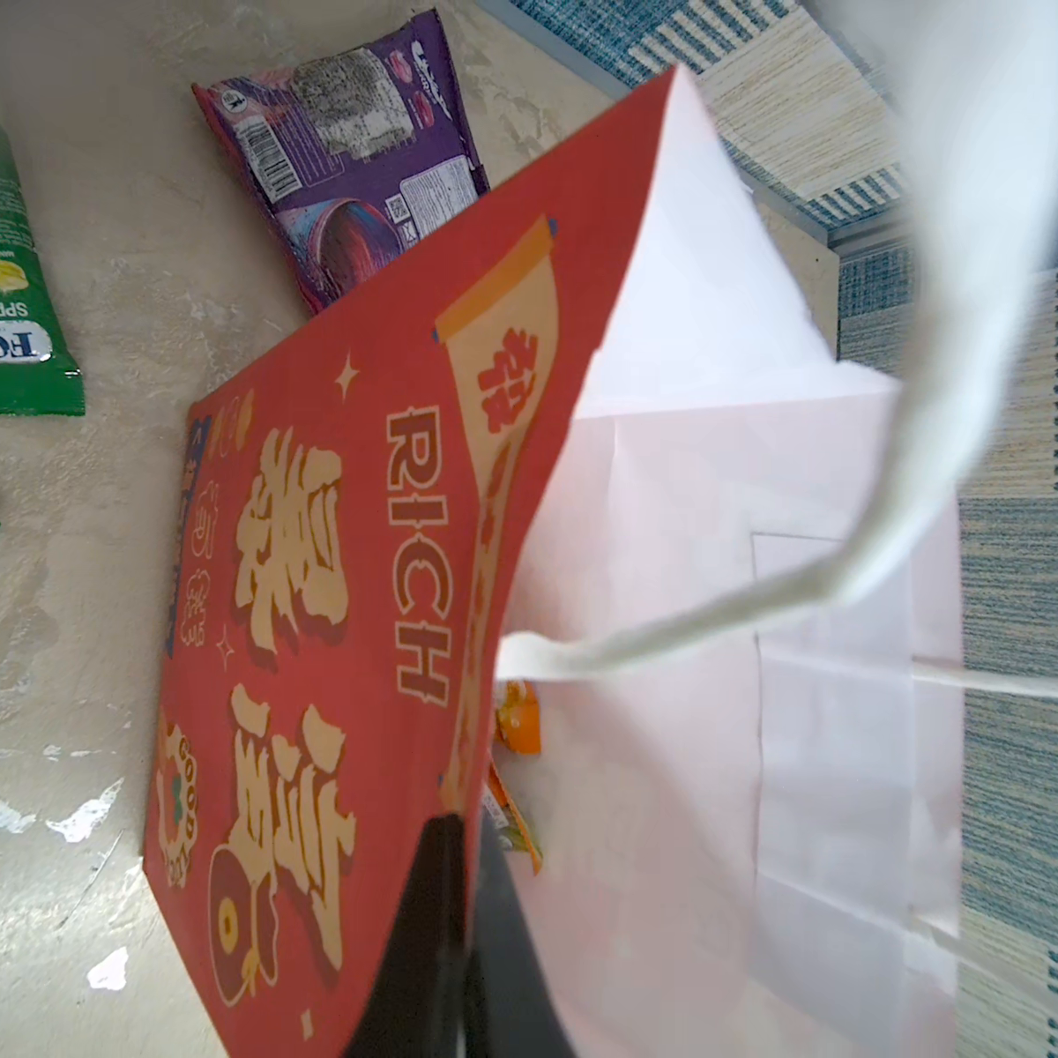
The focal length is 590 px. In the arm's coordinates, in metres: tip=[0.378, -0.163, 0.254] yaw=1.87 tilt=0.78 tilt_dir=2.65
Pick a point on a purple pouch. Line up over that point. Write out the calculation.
Purple pouch: pixel (346, 141)
Spot straight below the gripper: (297, 739)
Error right in the image ≈ 0.074 m
Error up in the image ≈ 0.244 m
Image right, in the arm's axes = (cos(yaw), sin(yaw)) = (cos(1.87), sin(1.87)) = (-0.295, 0.956)
Image up, in the arm's axes = (-sin(yaw), cos(yaw)) = (-0.956, -0.295)
Move = error right × image right + error up × image up = 0.074 × (-0.295, 0.956) + 0.244 × (-0.956, -0.295) = (-0.255, -0.001) m
Target = tip + move = (0.378, -0.163) + (-0.255, -0.001) = (0.123, -0.164) m
Length of the move = √((-0.255)² + (-0.001)²) = 0.255 m
Lined up before moving (within 0.02 m)? 0.255 ≥ 0.02, so no
